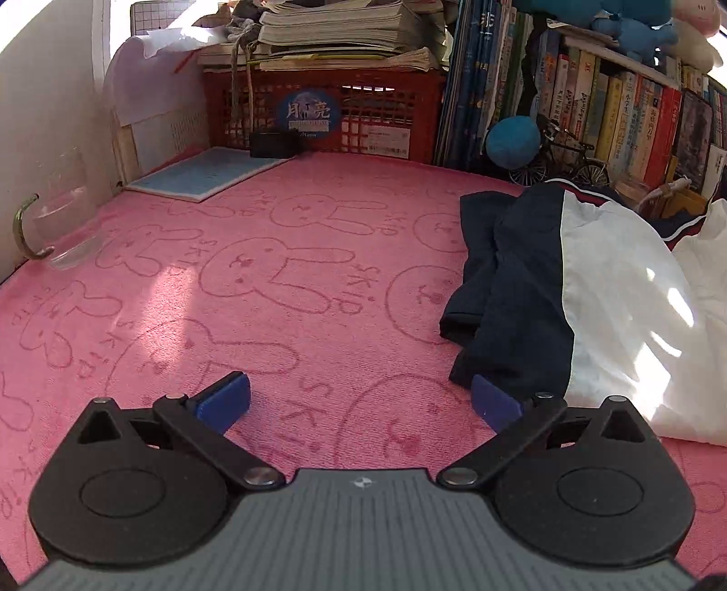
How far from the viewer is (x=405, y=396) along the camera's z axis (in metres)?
0.154

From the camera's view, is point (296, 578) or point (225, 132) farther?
point (225, 132)

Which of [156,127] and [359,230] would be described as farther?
[156,127]

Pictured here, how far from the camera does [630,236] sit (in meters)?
0.214

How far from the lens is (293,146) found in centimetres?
44.6

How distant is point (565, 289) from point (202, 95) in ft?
1.882

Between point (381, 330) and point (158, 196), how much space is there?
327 millimetres

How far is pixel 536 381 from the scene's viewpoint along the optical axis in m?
0.144

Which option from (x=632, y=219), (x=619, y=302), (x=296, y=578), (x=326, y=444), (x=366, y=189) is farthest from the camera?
(x=366, y=189)

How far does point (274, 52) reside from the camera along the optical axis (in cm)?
36.9

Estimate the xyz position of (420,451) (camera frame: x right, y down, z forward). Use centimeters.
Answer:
(2.5, 6.7, 13.2)

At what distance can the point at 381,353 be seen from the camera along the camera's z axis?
0.175m

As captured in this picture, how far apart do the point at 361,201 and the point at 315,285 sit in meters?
0.142

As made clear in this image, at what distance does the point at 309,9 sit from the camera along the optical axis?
33.0 centimetres

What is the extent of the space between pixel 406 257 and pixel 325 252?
60 mm

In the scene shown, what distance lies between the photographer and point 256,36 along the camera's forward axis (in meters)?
0.364

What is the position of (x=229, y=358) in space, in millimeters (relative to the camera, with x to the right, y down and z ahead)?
(-69, 34, 166)

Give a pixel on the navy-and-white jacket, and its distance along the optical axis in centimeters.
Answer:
(590, 291), 18.8 centimeters
